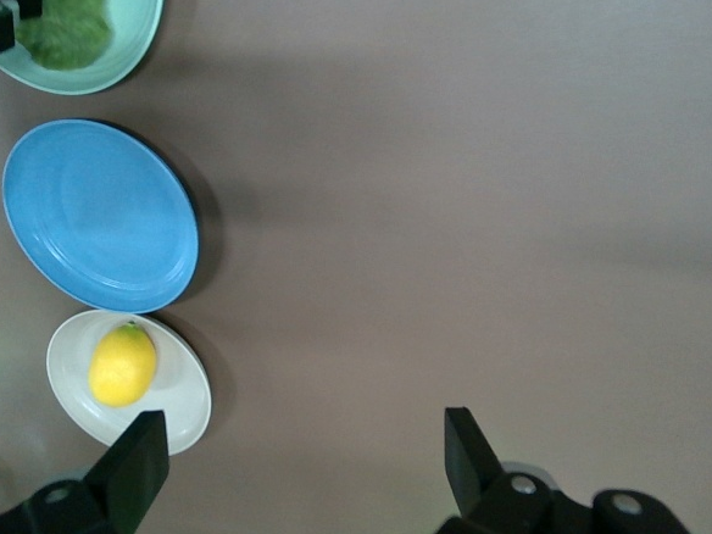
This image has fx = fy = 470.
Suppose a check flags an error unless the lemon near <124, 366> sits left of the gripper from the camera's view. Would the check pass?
yes
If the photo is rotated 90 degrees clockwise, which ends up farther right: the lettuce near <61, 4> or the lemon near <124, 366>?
the lettuce
